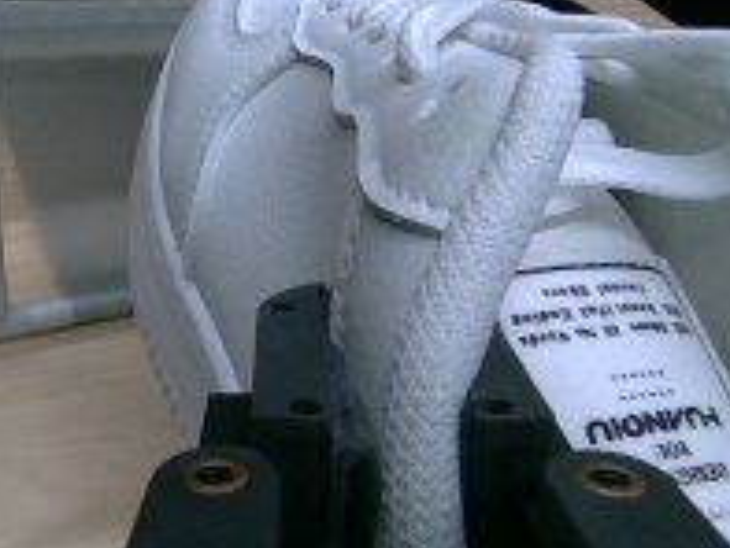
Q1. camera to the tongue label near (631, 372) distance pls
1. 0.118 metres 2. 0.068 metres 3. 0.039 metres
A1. 1. 0.118 metres

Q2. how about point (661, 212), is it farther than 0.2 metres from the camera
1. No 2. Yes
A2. 1. No

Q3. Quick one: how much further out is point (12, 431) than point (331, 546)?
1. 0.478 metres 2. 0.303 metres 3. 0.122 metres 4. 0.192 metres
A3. 4. 0.192 metres

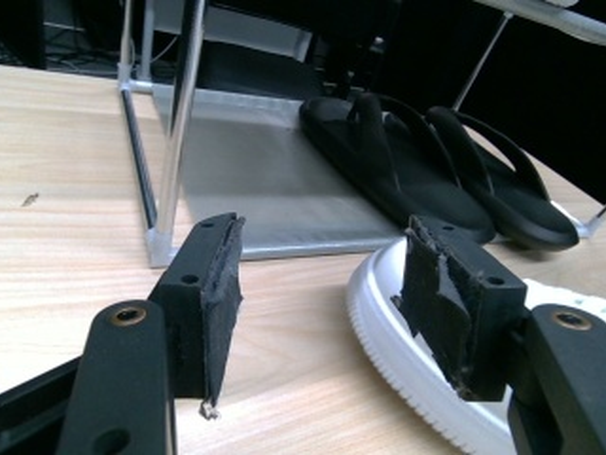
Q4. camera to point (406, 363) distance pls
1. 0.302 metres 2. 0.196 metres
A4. 2. 0.196 metres

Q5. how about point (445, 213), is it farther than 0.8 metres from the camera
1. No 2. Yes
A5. 1. No

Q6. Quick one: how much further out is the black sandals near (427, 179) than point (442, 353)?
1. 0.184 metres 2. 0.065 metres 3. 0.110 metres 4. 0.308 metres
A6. 4. 0.308 metres

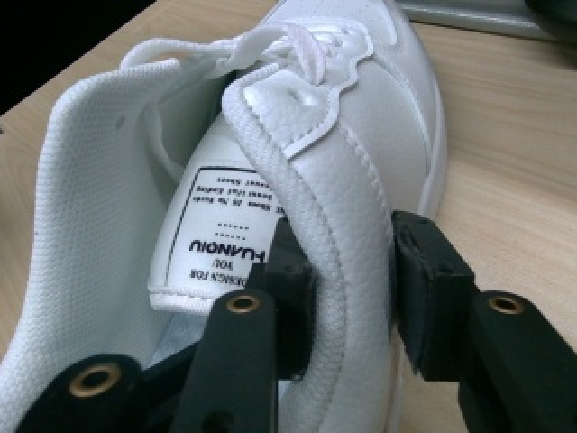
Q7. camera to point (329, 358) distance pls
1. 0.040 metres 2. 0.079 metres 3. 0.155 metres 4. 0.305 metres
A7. 2. 0.079 metres

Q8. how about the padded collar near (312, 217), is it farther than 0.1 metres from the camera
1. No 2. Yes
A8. 1. No

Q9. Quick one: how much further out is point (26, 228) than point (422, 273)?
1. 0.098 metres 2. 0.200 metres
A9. 2. 0.200 metres

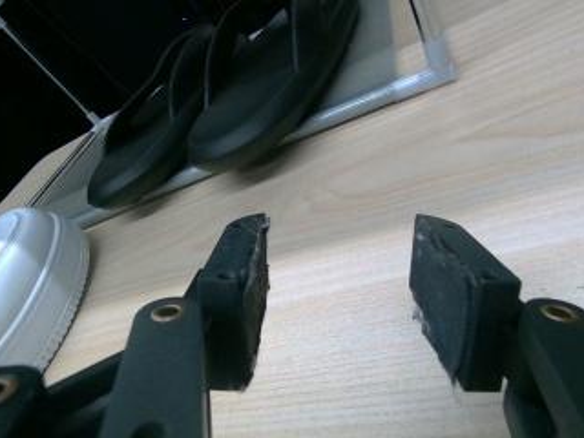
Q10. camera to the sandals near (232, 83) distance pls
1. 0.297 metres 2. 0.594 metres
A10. 1. 0.297 metres

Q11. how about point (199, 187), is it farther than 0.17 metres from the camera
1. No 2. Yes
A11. 2. Yes

